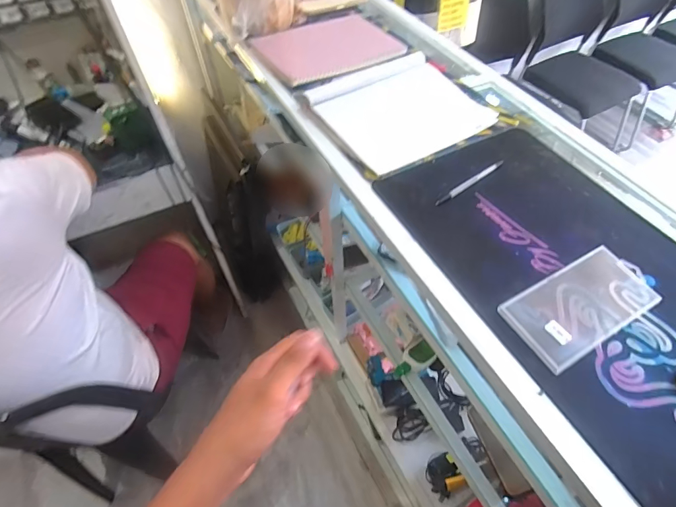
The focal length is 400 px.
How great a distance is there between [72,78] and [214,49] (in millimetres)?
418

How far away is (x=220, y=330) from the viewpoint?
1.653 m

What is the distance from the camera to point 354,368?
48.68 inches

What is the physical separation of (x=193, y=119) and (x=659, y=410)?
155.7cm

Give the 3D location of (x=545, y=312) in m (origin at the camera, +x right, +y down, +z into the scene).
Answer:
(0.233, 0.066, 0.427)

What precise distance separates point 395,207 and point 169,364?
2.659ft

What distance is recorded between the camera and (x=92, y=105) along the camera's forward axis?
1252mm

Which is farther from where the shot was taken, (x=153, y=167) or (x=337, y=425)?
(x=337, y=425)

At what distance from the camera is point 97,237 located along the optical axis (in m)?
1.655

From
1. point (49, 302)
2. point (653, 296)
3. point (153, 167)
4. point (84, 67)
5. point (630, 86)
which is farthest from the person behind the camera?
point (630, 86)

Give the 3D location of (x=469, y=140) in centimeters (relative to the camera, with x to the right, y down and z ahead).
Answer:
(21.2, -17.9, 62.1)

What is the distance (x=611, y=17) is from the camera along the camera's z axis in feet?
6.505

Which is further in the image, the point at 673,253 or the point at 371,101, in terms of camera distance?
the point at 371,101

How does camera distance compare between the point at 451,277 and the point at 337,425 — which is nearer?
the point at 451,277

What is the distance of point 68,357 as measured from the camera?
81.7cm

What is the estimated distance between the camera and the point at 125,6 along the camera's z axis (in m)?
1.214

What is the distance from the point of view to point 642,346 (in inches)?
15.78

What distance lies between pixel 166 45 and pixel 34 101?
402mm

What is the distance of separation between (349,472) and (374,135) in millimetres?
1153

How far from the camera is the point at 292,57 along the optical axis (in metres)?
0.908

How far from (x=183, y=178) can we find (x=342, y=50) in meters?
0.535

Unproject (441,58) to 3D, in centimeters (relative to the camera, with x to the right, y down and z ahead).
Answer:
(22.0, -40.8, 82.0)

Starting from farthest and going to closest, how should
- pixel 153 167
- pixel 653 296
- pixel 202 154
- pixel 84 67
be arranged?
pixel 202 154, pixel 84 67, pixel 153 167, pixel 653 296
